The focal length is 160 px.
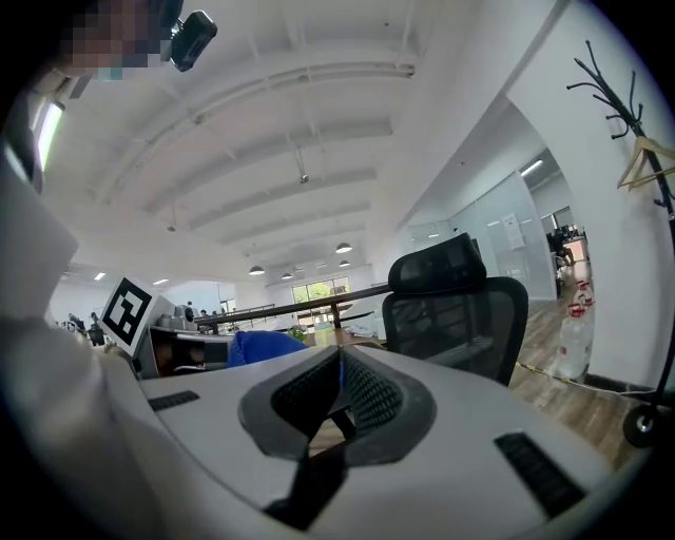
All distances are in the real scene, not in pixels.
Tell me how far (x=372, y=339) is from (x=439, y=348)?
51.7 cm

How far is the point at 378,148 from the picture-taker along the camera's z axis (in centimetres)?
282.4

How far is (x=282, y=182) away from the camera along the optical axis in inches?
132.27

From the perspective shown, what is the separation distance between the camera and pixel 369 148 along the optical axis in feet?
9.219

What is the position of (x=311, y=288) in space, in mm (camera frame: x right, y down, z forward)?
(-1153, 755, 5917)

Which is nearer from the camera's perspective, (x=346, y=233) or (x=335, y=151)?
(x=335, y=151)

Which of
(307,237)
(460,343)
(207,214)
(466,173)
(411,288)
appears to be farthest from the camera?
(307,237)

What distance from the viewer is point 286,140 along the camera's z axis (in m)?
2.252

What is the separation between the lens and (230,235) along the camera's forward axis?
4.654 m

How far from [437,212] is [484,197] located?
1395 millimetres

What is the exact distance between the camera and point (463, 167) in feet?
8.329

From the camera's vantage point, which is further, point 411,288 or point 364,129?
point 364,129

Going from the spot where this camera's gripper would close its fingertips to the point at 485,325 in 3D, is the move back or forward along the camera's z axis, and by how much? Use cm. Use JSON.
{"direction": "forward", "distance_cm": 23.3}

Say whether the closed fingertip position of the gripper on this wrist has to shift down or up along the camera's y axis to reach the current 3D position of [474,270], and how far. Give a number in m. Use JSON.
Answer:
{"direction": "up", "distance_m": 0.048}

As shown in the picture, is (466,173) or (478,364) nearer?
(478,364)

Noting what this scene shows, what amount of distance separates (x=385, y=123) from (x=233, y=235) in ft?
17.275

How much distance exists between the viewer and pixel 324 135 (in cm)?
225.8

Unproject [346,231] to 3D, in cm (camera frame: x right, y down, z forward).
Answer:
(15.8, -139.7, 593.7)

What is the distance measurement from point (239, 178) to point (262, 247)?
3.039m

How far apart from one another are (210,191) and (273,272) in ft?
11.902

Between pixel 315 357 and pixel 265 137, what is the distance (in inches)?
126.98

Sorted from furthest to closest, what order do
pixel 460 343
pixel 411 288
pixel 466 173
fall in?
1. pixel 466 173
2. pixel 411 288
3. pixel 460 343

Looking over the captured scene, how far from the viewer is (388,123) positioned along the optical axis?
222.7 cm

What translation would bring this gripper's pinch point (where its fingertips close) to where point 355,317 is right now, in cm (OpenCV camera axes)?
(13.6, 41.6, 136.3)

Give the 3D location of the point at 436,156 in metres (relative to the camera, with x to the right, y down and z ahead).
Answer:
(1.145, -1.367, 1.552)

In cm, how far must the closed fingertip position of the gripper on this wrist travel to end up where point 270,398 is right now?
6.0

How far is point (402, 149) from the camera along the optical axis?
2.220 metres
